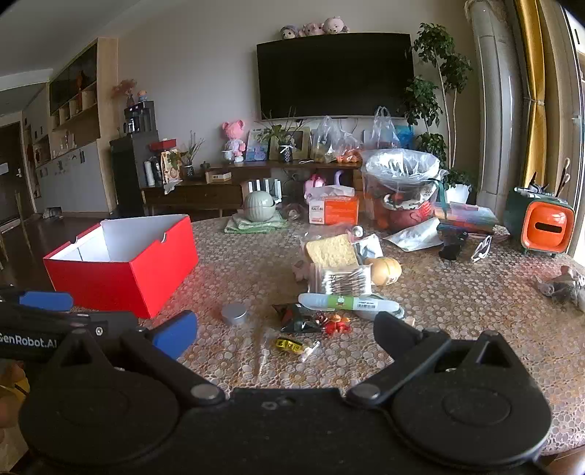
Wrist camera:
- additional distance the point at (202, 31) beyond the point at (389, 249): 128.0 centimeters.
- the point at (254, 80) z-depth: 197.2 centimeters.
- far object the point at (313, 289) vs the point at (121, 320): The point at (313, 289).
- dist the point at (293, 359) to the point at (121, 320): 22.8 centimeters.
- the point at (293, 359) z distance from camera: 32.3 centimeters.
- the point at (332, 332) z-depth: 35.0 centimeters.
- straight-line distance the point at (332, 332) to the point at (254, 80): 225.3 centimeters.
